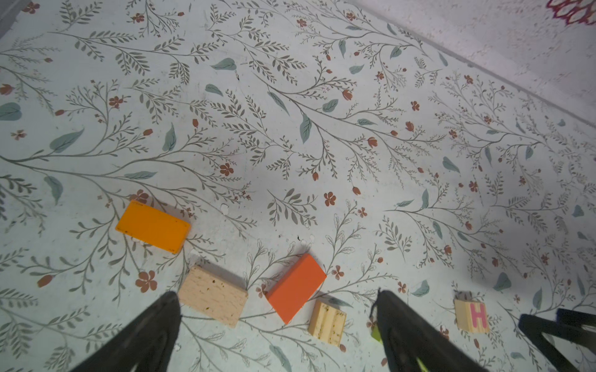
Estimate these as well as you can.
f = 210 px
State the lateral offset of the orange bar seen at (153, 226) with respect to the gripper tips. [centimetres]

Left 11.7 cm

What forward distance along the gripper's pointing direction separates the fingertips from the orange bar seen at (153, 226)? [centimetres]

Approx. 9.9 cm

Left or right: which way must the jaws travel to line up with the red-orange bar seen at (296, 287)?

Right

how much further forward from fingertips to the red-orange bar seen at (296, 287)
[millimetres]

Approx. 83 mm

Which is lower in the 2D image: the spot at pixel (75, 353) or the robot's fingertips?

The spot at pixel (75, 353)

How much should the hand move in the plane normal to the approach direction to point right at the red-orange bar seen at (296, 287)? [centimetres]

Right 1.6 cm; down 9.3 cm

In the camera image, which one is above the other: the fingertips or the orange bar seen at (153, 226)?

The orange bar seen at (153, 226)

